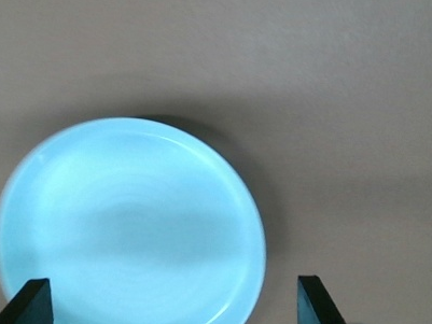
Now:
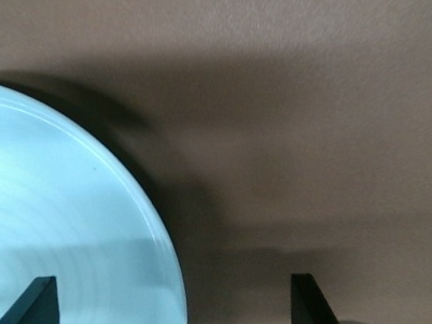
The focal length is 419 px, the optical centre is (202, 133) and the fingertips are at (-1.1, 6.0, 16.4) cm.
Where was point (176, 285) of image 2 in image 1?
[258, 237]
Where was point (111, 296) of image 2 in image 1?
[213, 247]
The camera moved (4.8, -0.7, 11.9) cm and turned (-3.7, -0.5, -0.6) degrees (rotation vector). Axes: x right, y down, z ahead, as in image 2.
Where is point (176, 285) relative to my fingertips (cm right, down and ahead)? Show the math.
Same point in image 1: (258, 237)
Lens distortion: small
With the camera's turn undone = (258, 237) rotated by (3.7, 0.5, 0.6) degrees = (260, 209)
Disparity in x = 260 - 176 = 84 px
Pixels from centre = 260 - 202 = 58 px
Depth = (focal length * move right - pixels from centre * move ahead) / disparity = (419 * 4.8 - 58 * 11.9) / 84 = (2011.2 - 690.2) / 84 = 1321 / 84 = 15.7 cm
Right of the camera = (x - centre x) * depth / focal length = (176 - 202) * 15.7 / 419 = -1.0 cm
Down from the camera = (y - centre y) * depth / focal length = (285 - 133) * 15.7 / 419 = 5.7 cm
Offset = (right, down, depth) - fingertips = (-1.0, 5.7, 15.7) - (-1.1, 6.0, 16.4) = (0.1, -0.3, -0.7) cm
If I closed now, would that point be between the fingertips? yes
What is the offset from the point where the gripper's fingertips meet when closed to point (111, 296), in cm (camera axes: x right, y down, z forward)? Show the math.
Same point in image 1: (213, 247)
Lens distortion: small
With the camera's turn undone = (213, 247) rotated by (3.7, 0.5, 0.6) degrees = (215, 219)
Disparity in x = 215 - 111 = 104 px
Pixels from centre = 215 - 202 = 13 px
Depth = (focal length * move right - pixels from centre * move ahead) / disparity = (419 * 4.8 - 13 * 11.9) / 104 = (2011.2 - 154.7) / 104 = 1856.5 / 104 = 17.9 cm
Right of the camera = (x - centre x) * depth / focal length = (111 - 202) * 17.9 / 419 = -3.9 cm
Down from the camera = (y - centre y) * depth / focal length = (296 - 133) * 17.9 / 419 = 7.0 cm
Offset = (right, down, depth) - fingertips = (-3.9, 7.0, 17.9) - (-1.1, 6.0, 16.4) = (-2.8, 1.0, 1.5) cm
If I closed now, would that point be between the fingertips? maybe
